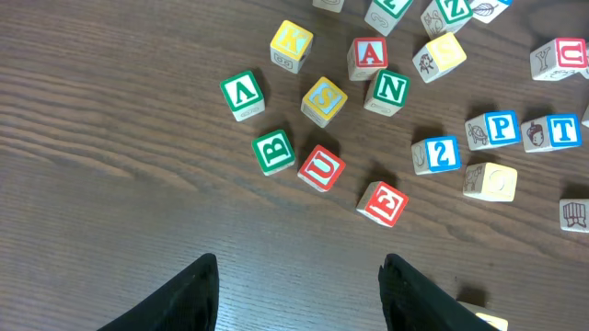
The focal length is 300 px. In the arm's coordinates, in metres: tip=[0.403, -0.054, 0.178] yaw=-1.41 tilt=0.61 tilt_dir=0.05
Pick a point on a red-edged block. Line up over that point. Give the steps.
Red-edged block: at (324, 165)
Going straight down, the gripper lands at: (280, 231)
Error right in the image ≈ 0.037 m
Error up in the image ≈ 0.057 m
Image right, in the arm's axes = (cos(yaw), sin(yaw)) = (cos(-1.41), sin(-1.41)) = (0.160, -0.987)
Image up, in the arm's axes = (-sin(yaw), cos(yaw)) = (0.987, 0.160)
Move = error right × image right + error up × image up = 0.037 × (0.160, -0.987) + 0.057 × (0.987, 0.160) = (0.062, -0.027) m
New position = tip + move = (0.403, -0.054) + (0.062, -0.027) = (0.465, -0.081) m
Distance to move = √(0.062² + (-0.027)²) = 0.068 m
Lined up to begin with (within 0.02 m)? 0.068 ≥ 0.02, so no
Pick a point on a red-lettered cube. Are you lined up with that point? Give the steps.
Red-lettered cube: at (383, 201)
Going straight down, the gripper lands at: (280, 231)
Error right in the image ≈ 0.086 m
Error up in the image ≈ 0.027 m
Image right, in the arm's axes = (cos(yaw), sin(yaw)) = (cos(-1.41), sin(-1.41)) = (0.160, -0.987)
Image up, in the arm's axes = (-sin(yaw), cos(yaw)) = (0.987, 0.160)
Move = error right × image right + error up × image up = 0.086 × (0.160, -0.987) + 0.027 × (0.987, 0.160) = (0.040, -0.081) m
New position = tip + move = (0.403, -0.054) + (0.040, -0.081) = (0.443, -0.135) m
Distance to move = √(0.040² + (-0.081)²) = 0.090 m
Lined up (within 0.02 m)? 0.090 ≥ 0.02, so no
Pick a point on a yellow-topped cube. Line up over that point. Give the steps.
Yellow-topped cube: at (491, 178)
Going straight down, the gripper lands at: (280, 231)
Error right in the image ≈ 0.185 m
Error up in the image ≈ 0.048 m
Image right, in the arm's axes = (cos(yaw), sin(yaw)) = (cos(-1.41), sin(-1.41)) = (0.160, -0.987)
Image up, in the arm's axes = (-sin(yaw), cos(yaw)) = (0.987, 0.160)
Move = error right × image right + error up × image up = 0.185 × (0.160, -0.987) + 0.048 × (0.987, 0.160) = (0.077, -0.175) m
New position = tip + move = (0.403, -0.054) + (0.077, -0.175) = (0.480, -0.229) m
Distance to move = √(0.077² + (-0.175)²) = 0.191 m
Lined up to begin with (within 0.02 m)? 0.191 ≥ 0.02, so no
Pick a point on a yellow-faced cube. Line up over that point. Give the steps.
Yellow-faced cube: at (324, 100)
Going straight down, the gripper lands at: (280, 231)
Error right in the image ≈ 0.036 m
Error up in the image ≈ 0.115 m
Image right, in the arm's axes = (cos(yaw), sin(yaw)) = (cos(-1.41), sin(-1.41)) = (0.160, -0.987)
Image up, in the arm's axes = (-sin(yaw), cos(yaw)) = (0.987, 0.160)
Move = error right × image right + error up × image up = 0.036 × (0.160, -0.987) + 0.115 × (0.987, 0.160) = (0.119, -0.017) m
New position = tip + move = (0.403, -0.054) + (0.119, -0.017) = (0.522, -0.071) m
Distance to move = √(0.119² + (-0.017)²) = 0.120 m
Lined up to begin with (within 0.02 m)? 0.120 ≥ 0.02, so no
